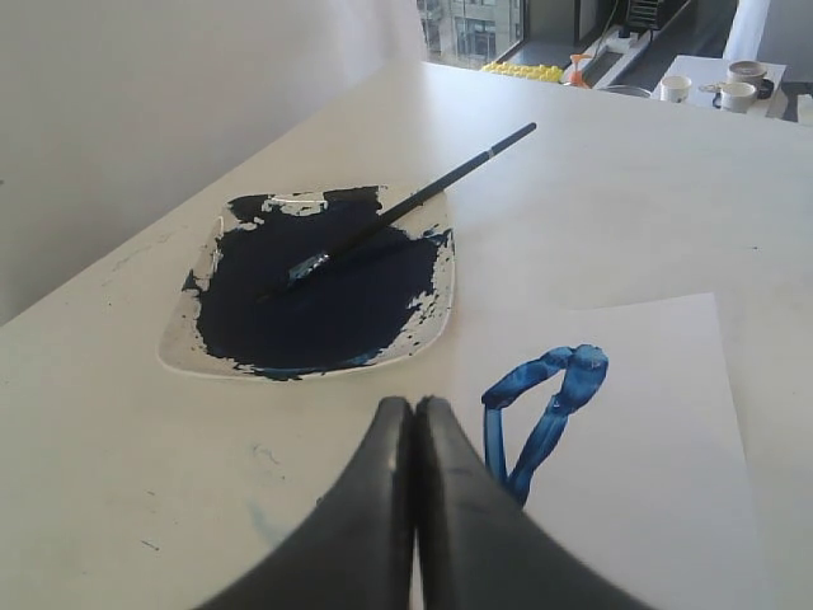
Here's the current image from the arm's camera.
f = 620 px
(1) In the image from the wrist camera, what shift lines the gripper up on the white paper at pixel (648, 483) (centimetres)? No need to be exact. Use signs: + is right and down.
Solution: (14, 17)
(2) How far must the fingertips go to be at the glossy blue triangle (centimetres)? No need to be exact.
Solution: 32
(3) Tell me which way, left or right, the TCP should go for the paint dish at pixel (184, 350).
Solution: left
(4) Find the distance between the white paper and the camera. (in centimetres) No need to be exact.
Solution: 37
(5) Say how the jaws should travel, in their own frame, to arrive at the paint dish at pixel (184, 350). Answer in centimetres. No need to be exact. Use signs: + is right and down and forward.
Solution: (-17, 15, 33)
